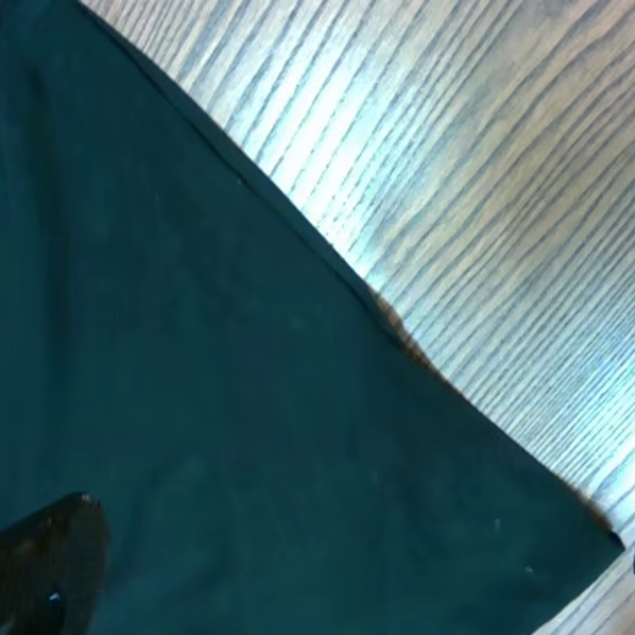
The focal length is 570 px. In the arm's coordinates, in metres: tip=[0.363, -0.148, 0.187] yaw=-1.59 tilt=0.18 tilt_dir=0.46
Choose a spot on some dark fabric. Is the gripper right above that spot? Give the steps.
Dark fabric: at (113, 337)
Where the gripper would land: (408, 282)
Error right in the picture ≈ -0.156 m
Error up in the picture ≈ -0.034 m
Picture right, in the arm's axes = (cos(yaw), sin(yaw)) = (cos(-1.59), sin(-1.59)) = (-0.019, -1.000)
Picture up, in the arm's axes = (-sin(yaw), cos(yaw)) = (1.000, -0.019)
Move = error right × picture right + error up × picture up = -0.156 × (-0.019, -1.000) + (-0.034) × (1.000, -0.019) = (-0.031, 0.157) m
New position = tip + move = (0.363, -0.148) + (-0.031, 0.157) = (0.332, 0.009) m
Distance to move = √((-0.031)² + 0.157²) = 0.160 m
Lined up (within 0.02 m)? 0.160 ≥ 0.02, so no
